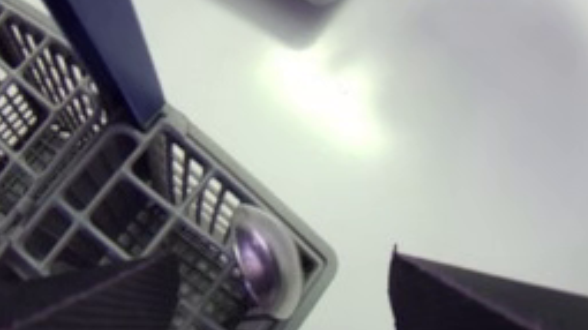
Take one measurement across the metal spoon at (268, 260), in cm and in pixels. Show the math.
True span ≈ 1.5 cm
Opposite edges: (237, 274), (297, 248)
Apparent span = sqrt((297 - 237)^2 + (274 - 248)^2) = 65 px
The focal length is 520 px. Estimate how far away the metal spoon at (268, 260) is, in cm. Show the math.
Distance from the camera = focal length * true span / apparent span = 520 * 1.5 / 65 = 12.0 cm
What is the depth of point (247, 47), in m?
0.290
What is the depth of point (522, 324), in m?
0.055
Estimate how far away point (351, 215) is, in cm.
26.7
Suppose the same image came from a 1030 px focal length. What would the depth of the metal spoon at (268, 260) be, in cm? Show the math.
Distance from the camera = focal length * true span / apparent span = 1030 * 1.5 / 65 = 23.8 cm
